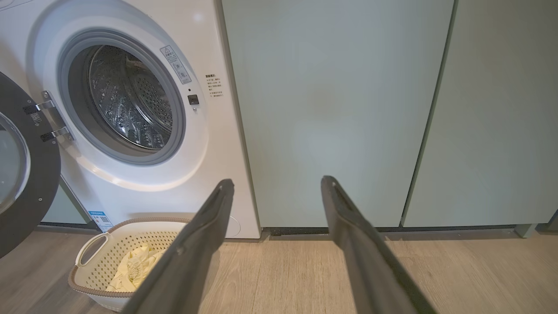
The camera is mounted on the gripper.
In the real scene, point (494,161) and point (384,228) are separated by 12.7 inches, point to point.
Measured from the camera, point (455,196) is 21.5 inches away.
The estimated distance from point (504,258) to point (455,196) is 10.8 inches.
Point (193,266) appears at a camera distance of 2.6 inches.
Measured in 3D, the distance from point (62,212) to point (193,266) is 39.8 inches.
